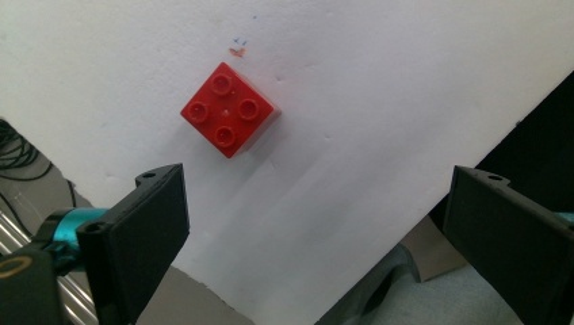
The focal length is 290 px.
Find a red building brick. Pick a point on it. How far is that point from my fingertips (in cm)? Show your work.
Where the fingertips would meet: pixel (313, 179), depth ≈ 11.2 cm
Red building brick: pixel (229, 109), depth ≈ 12.8 cm
Ahead = object depth − fingertip depth = 12.8 − 11.2 = 1.6 cm
Right of the fingertips ≈ -3.5 cm
Down from the fingertips ≈ -3.0 cm
Total distance = √(ahead² + right² + down²) = √(1.6² + (-3.5)² + (-3.0)²) = 4.9 cm
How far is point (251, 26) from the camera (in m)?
0.155
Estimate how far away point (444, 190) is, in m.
0.154
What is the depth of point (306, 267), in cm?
16.4
